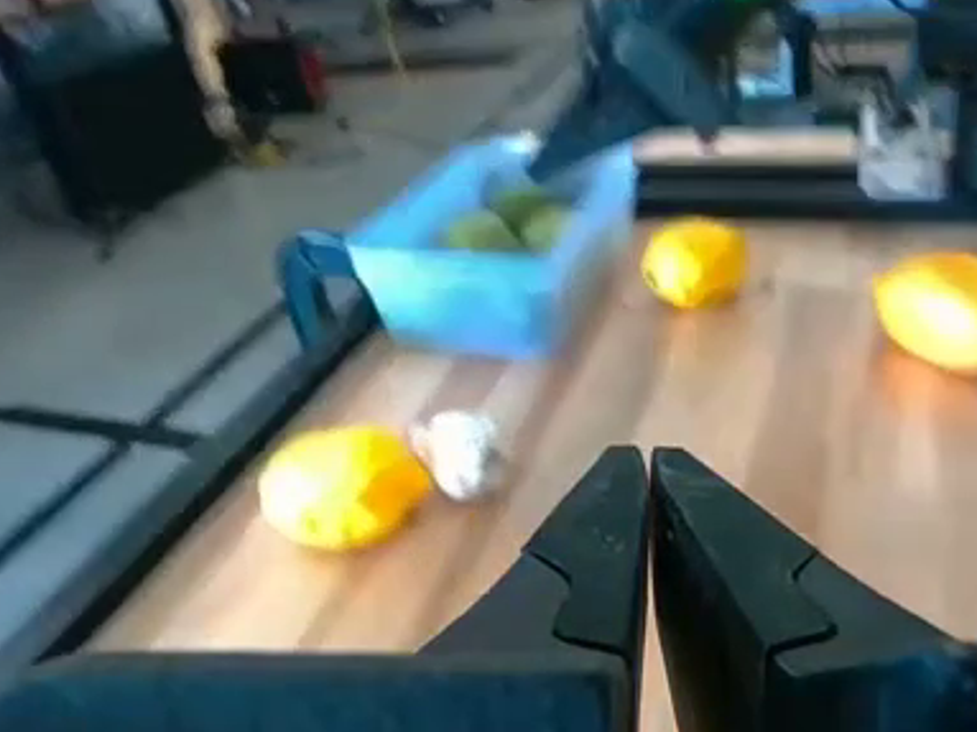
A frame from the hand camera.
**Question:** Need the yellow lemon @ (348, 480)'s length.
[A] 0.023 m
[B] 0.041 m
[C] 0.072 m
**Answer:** C

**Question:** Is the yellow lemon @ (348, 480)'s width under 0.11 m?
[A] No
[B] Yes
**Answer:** B

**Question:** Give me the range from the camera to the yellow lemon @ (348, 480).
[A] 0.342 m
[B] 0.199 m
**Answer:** A

